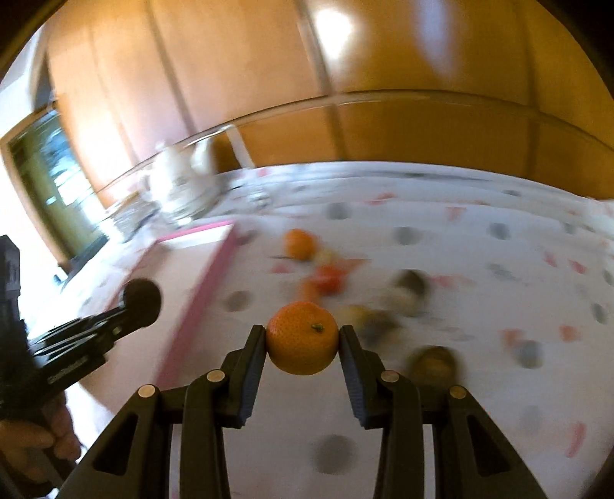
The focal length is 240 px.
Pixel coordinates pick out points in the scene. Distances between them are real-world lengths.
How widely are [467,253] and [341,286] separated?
15.6 cm

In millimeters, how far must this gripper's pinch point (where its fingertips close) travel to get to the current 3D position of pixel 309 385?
69

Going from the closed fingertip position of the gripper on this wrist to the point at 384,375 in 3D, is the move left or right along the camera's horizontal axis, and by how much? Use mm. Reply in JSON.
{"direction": "right", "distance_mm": 30}

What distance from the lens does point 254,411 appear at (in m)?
0.160

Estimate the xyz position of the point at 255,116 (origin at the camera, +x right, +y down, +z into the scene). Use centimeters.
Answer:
(-9.7, -32.4, 42.6)

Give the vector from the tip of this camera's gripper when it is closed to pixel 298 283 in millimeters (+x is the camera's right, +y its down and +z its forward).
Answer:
(-4, -20, 125)

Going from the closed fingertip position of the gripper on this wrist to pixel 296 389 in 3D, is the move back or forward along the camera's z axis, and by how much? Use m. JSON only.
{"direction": "forward", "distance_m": 0.039}

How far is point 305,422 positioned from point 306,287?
0.126 metres

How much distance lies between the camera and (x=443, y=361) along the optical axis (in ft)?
0.438

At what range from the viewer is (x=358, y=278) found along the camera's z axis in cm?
24.2

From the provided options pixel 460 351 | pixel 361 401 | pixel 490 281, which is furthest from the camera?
pixel 490 281

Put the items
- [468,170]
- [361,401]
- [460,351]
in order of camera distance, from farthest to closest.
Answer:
[468,170] → [460,351] → [361,401]

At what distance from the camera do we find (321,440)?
0.134 metres

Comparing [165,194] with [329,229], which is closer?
[329,229]

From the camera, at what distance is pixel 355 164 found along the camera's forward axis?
0.404m

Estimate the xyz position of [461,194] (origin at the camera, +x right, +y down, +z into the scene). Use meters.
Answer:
(0.253, -0.115, 0.296)

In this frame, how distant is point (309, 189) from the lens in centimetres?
41.5

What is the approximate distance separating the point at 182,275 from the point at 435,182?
0.428 metres

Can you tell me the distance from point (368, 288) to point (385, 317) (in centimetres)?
6.2

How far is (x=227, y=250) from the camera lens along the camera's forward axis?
1.027 ft

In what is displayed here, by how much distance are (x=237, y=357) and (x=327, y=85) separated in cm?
44.2

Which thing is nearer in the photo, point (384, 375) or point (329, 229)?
point (384, 375)

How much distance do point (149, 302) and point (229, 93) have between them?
471 millimetres

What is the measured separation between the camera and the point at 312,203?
0.362m

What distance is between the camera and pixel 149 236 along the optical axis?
47.9 cm

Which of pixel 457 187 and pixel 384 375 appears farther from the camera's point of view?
pixel 457 187

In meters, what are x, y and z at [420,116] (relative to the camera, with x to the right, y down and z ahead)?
(0.204, -0.259, 0.306)
